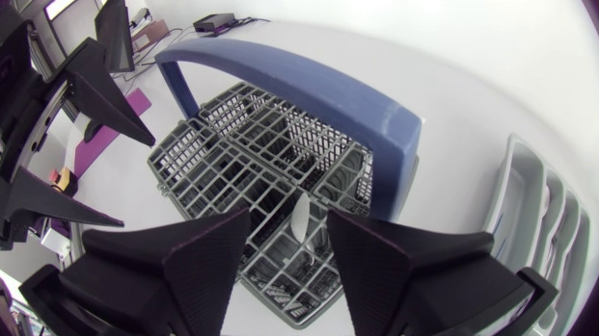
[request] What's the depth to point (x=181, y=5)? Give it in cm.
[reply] 106.3
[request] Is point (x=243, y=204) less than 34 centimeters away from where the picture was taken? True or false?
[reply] true
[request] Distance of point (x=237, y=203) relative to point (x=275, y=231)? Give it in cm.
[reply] 3.7
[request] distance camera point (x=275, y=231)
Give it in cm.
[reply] 13.6
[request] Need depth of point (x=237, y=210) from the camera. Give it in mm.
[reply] 109
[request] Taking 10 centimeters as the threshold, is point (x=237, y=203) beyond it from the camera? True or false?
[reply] true
